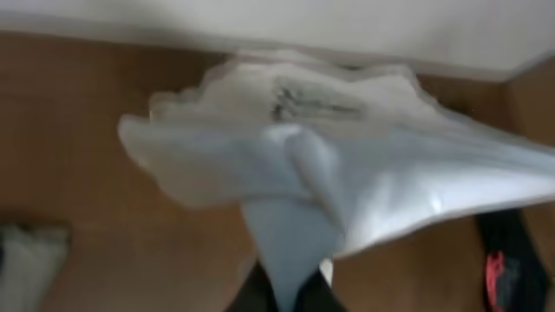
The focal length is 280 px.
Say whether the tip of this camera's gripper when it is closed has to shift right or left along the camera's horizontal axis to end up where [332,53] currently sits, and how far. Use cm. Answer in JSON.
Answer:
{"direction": "right", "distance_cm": 12.3}

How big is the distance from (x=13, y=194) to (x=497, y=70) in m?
1.160

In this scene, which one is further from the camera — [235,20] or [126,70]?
[235,20]

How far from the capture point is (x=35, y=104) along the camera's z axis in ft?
1.348

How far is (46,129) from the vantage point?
40.8cm

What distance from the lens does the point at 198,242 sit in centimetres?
44.4

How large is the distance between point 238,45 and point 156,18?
15.4 centimetres

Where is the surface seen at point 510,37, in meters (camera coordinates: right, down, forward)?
(0.577, -0.297, 0.696)

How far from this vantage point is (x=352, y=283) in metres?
0.520

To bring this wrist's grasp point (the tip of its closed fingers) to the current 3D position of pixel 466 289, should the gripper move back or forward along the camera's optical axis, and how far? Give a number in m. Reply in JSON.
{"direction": "back", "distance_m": 0.027}

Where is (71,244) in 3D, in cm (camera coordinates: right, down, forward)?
(-28.7, 12.2, 38.4)

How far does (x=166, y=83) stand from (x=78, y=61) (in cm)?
13.5

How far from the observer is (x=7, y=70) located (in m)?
0.409

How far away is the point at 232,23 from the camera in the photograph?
534 millimetres

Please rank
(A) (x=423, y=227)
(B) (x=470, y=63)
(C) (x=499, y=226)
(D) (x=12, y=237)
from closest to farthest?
(D) (x=12, y=237), (A) (x=423, y=227), (C) (x=499, y=226), (B) (x=470, y=63)

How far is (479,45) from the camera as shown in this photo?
0.712 metres

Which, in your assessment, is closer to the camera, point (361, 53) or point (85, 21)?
point (85, 21)

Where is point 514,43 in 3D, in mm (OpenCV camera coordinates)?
(611, -293, 724)

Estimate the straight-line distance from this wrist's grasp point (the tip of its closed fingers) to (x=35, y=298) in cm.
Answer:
40.8

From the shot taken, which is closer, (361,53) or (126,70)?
(126,70)

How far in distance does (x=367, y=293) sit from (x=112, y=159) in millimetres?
501

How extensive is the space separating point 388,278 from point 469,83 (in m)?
0.616

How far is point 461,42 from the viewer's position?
69.1cm

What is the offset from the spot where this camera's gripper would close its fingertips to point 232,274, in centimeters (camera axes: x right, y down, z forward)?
(-7.4, 15.5, 35.5)

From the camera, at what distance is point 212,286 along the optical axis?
0.435 m

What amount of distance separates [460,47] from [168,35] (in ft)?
2.285

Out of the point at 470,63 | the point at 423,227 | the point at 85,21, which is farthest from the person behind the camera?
the point at 470,63
